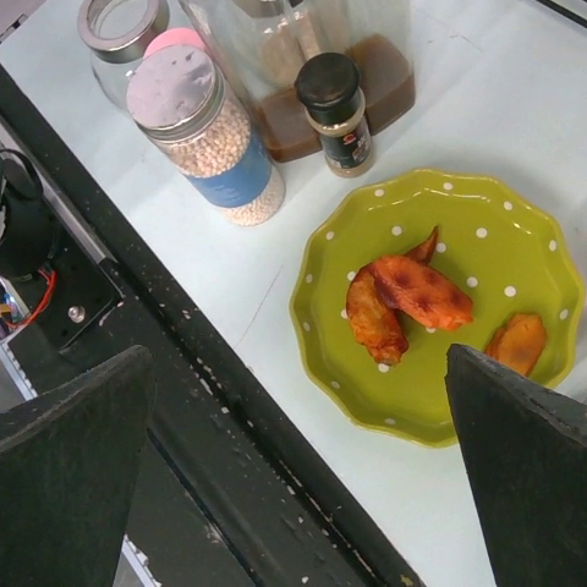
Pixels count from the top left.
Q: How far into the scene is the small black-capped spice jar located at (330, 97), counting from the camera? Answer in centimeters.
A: 32.6 centimeters.
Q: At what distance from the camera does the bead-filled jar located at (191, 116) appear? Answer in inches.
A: 11.6 inches.
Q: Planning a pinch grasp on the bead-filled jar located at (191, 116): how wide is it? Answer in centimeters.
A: 5.4 centimeters.
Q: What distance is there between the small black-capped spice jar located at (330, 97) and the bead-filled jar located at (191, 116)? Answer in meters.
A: 0.089 meters.
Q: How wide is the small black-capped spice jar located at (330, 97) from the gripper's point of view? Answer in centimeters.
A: 3.8 centimeters.
